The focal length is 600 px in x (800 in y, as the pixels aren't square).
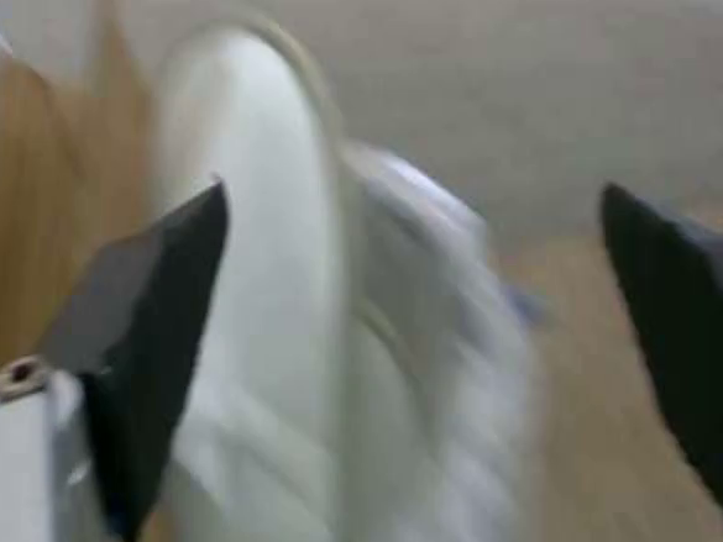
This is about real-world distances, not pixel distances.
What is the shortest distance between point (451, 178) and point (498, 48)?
1.748 ft

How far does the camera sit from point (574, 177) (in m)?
1.072

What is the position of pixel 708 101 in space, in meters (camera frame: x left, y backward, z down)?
(-0.772, -1.302, -0.283)

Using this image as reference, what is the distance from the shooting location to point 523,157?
3.659 feet

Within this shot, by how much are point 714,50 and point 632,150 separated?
60.9cm

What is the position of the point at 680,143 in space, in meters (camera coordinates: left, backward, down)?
(-0.631, -1.164, -0.189)

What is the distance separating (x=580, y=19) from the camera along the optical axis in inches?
63.81

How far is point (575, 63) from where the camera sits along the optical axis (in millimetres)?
1411

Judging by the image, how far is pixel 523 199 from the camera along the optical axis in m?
1.027

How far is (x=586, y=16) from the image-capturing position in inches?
64.52

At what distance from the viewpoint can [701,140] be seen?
1.182 metres

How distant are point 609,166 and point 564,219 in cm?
19.0

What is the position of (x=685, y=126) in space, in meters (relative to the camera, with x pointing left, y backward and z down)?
(-0.670, -1.214, -0.225)

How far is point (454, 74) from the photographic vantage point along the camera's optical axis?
135.1cm

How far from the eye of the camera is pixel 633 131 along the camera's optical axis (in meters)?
1.202
